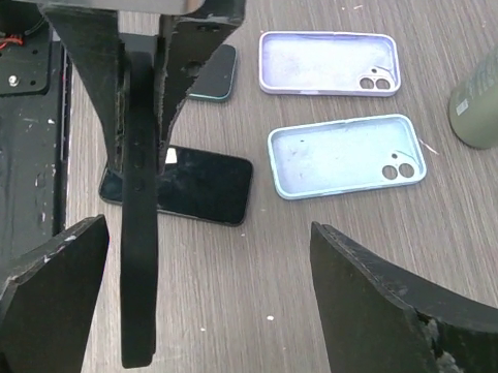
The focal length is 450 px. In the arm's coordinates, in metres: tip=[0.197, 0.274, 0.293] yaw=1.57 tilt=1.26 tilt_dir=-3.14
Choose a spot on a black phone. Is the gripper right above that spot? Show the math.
Black phone: pixel (205, 181)
Spot straight below the gripper: (208, 311)
Gap right in the picture ≈ -0.005 m
Gap up in the picture ≈ 0.124 m
Picture right, in the arm's axes = (cos(yaw), sin(yaw)) = (cos(1.57), sin(1.57)) = (0.001, 1.000)
Picture up, in the arm's axes = (-sin(yaw), cos(yaw)) = (-1.000, 0.001)
Move = gap right · picture right + gap up · picture up = -0.005 · (0.001, 1.000) + 0.124 · (-1.000, 0.001) = (-0.124, -0.005) m
Target = tip + move = (0.197, 0.274) + (-0.124, -0.005) = (0.073, 0.269) m
Distance to move = √((-0.124)² + (-0.005)²) = 0.124 m
Lined up (within 0.02 m)? 0.124 ≥ 0.02, so no
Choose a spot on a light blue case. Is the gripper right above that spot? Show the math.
Light blue case: pixel (342, 157)
Spot straight below the gripper: (208, 311)
Gap right in the picture ≈ 0.135 m
Gap up in the picture ≈ 0.152 m
Picture right, in the arm's axes = (cos(yaw), sin(yaw)) = (cos(1.57), sin(1.57)) = (0.001, 1.000)
Picture up, in the arm's axes = (-sin(yaw), cos(yaw)) = (-1.000, 0.001)
Move = gap right · picture right + gap up · picture up = 0.135 · (0.001, 1.000) + 0.152 · (-1.000, 0.001) = (-0.152, 0.135) m
Target = tip + move = (0.197, 0.274) + (-0.152, 0.135) = (0.045, 0.409) m
Distance to move = √((-0.152)² + 0.135²) = 0.203 m
Lined up (within 0.02 m)? 0.203 ≥ 0.02, so no
